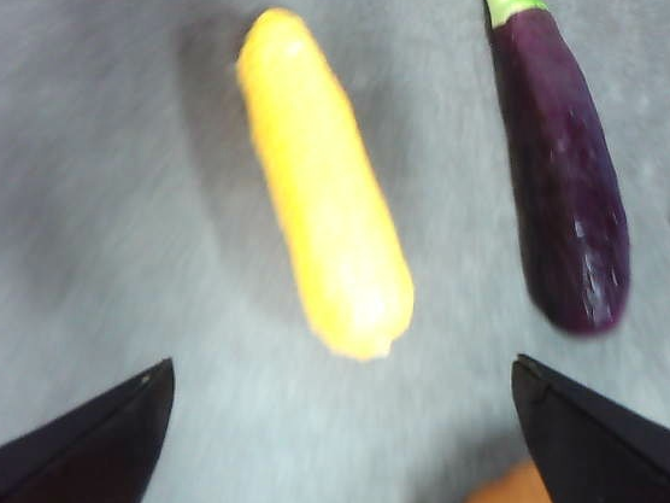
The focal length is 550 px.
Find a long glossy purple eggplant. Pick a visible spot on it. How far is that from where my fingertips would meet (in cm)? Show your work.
Where the fingertips would meet: at (344, 375), depth ≈ 13.3 cm
Long glossy purple eggplant: at (572, 233), depth ≈ 24.2 cm
Forward = object depth - fingertip depth = 24.2 - 13.3 = 10.9 cm
Right of the fingertips ≈ 10.0 cm
Down from the fingertips ≈ -4.1 cm
Straight-line distance = sqrt(forward^2 + right^2 + down^2) = sqrt(10.9^2 + 10.0^2 + (-4.1)^2) = 15.3 cm
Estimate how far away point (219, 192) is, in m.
0.227
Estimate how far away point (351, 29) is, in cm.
24.3
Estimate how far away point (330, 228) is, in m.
0.200
